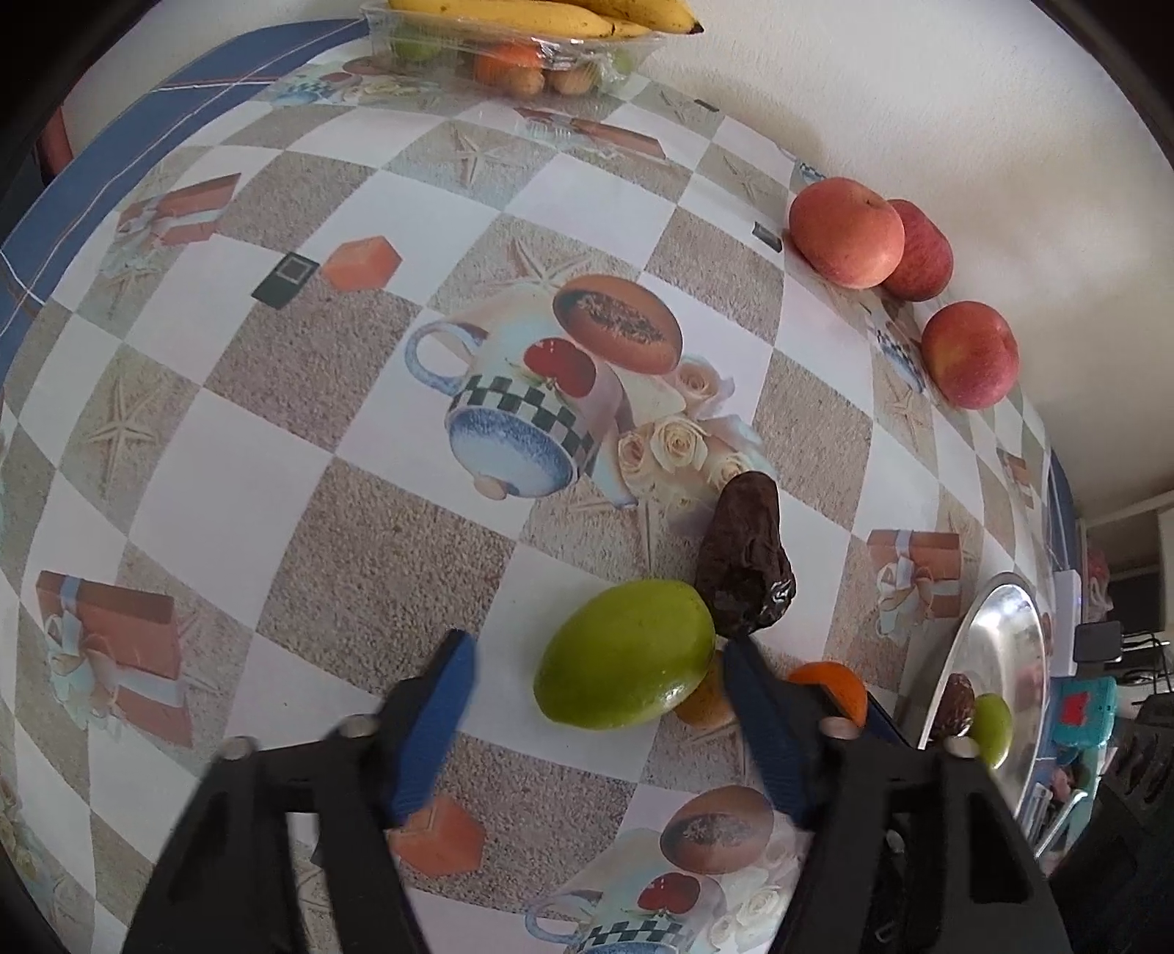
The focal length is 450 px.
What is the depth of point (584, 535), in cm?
14.9
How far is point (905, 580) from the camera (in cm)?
19.2
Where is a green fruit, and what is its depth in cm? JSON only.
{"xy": [633, 650], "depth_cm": 11.2}
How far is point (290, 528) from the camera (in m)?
0.12
